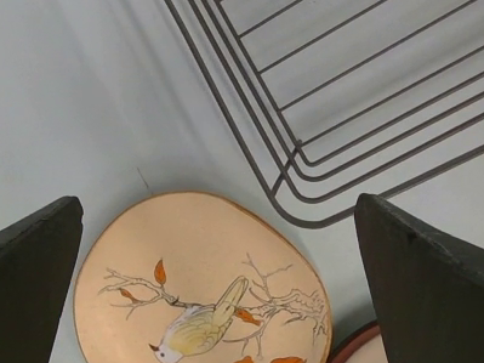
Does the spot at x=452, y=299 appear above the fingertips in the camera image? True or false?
false
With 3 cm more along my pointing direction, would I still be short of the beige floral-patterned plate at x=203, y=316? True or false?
true
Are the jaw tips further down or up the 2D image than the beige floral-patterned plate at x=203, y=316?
up
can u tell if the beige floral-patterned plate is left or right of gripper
left
